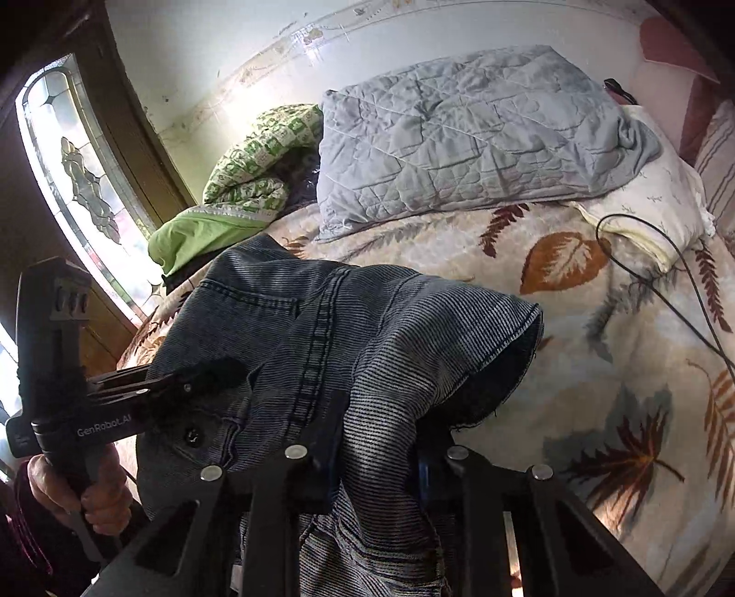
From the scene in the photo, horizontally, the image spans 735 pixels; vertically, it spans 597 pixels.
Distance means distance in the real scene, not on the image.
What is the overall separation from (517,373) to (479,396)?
2.1 cm

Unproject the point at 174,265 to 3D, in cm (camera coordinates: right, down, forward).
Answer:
(-55.7, -16.6, 63.8)

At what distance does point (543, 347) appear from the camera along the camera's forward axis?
0.756ft

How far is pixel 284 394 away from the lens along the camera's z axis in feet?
0.46

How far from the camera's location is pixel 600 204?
0.30m

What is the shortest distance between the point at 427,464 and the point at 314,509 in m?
0.04

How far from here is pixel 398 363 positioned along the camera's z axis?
0.10 meters

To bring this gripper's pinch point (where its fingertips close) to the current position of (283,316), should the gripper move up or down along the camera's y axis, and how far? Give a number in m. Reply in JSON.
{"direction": "up", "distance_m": 0.041}

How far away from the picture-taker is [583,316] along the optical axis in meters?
0.23

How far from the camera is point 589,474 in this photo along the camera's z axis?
14.0 centimetres

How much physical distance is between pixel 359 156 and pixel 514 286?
13.82 inches

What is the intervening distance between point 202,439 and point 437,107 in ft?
1.82

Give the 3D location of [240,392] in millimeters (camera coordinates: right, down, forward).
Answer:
(-76, 40, 147)

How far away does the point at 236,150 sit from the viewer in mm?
570

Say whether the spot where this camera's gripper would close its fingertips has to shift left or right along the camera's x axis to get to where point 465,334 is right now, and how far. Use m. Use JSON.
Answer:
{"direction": "right", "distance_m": 0.034}

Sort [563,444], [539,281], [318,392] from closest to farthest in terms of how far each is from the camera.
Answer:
[318,392], [563,444], [539,281]

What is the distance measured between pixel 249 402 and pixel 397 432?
96 millimetres

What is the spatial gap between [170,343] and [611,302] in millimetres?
403

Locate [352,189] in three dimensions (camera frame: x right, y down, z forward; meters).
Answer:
(-0.035, -0.237, 0.457)

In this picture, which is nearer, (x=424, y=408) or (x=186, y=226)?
(x=424, y=408)

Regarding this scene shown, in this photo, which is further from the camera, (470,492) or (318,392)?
(318,392)

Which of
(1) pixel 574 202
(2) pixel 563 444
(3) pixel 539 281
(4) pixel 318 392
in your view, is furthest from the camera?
(1) pixel 574 202

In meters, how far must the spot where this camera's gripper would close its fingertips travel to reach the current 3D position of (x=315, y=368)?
0.03

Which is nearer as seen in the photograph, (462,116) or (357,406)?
(357,406)

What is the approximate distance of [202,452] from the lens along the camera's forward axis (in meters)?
0.13

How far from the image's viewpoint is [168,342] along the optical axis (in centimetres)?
15.9

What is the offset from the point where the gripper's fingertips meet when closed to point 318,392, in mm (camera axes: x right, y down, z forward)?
(-27, -3, 4)
